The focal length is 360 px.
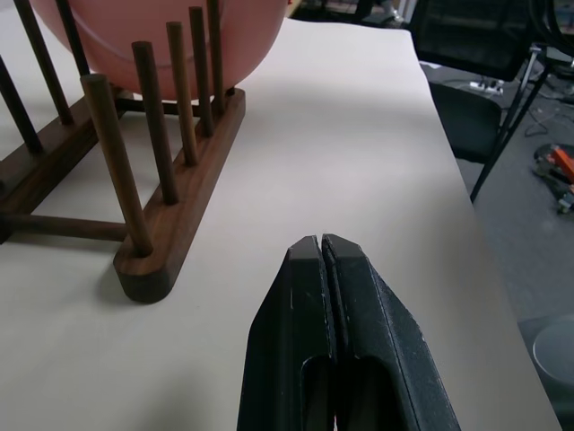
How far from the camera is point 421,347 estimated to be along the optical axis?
63 mm

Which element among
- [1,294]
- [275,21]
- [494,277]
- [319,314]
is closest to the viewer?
[319,314]

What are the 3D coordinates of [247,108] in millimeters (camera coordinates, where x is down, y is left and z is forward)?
(-97, 37, 320)

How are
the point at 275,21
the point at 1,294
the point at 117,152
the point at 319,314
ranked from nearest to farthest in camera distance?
the point at 319,314, the point at 117,152, the point at 1,294, the point at 275,21

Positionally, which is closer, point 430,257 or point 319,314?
point 319,314

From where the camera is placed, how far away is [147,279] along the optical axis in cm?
15.1

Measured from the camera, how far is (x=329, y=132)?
298mm

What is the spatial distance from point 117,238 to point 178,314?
53 mm

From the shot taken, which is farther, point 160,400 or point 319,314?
point 160,400

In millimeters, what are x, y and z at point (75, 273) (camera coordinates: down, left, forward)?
(28, 102, 169)

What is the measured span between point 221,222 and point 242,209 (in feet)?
0.054

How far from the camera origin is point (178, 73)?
17.7cm

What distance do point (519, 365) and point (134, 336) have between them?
0.539 feet

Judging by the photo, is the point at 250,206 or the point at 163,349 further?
the point at 250,206

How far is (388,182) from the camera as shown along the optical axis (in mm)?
249

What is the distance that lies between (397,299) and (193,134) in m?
0.162

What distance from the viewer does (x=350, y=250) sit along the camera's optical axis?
8.2 cm

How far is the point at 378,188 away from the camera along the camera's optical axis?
242 millimetres

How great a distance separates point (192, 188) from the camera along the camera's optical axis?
0.196m

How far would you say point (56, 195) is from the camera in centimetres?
21.2

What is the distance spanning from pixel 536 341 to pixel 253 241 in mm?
287

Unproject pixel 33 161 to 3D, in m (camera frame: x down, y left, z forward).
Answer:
(-0.033, 0.151, 0.208)

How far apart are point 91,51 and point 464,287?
0.288 m
